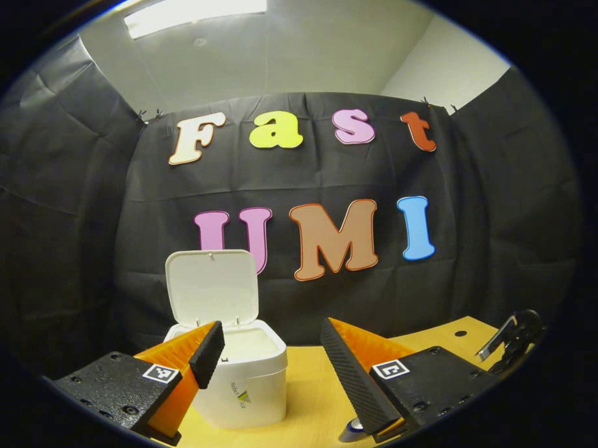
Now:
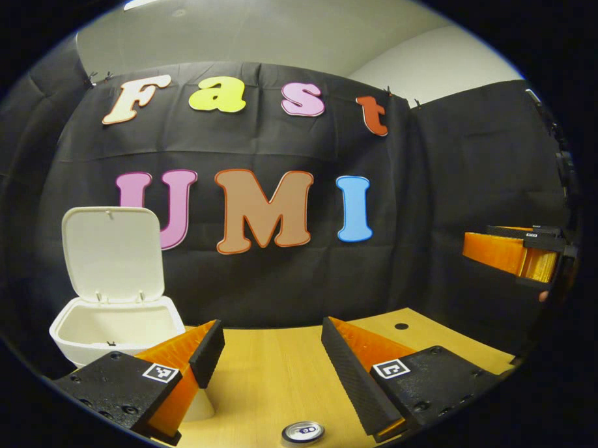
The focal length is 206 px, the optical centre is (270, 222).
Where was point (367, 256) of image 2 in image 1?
[431, 271]
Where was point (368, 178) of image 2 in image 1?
[425, 196]
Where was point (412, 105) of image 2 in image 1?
[450, 112]
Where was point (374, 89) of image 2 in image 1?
[412, 103]
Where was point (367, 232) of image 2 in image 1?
[430, 249]
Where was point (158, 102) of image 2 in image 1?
[220, 141]
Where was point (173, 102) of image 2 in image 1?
[234, 141]
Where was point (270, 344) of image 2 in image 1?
hidden
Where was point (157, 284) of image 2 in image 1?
[252, 311]
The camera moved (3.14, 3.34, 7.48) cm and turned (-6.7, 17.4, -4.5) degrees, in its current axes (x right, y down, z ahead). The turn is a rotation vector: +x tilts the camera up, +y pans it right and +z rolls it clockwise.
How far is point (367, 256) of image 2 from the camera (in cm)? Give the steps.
In image 1: (431, 271)
Lens distortion: too large to triangulate
Estimated depth: about 71.0 cm
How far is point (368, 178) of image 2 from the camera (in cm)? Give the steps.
In image 1: (425, 196)
Lens distortion: too large to triangulate
Estimated depth: about 71.5 cm
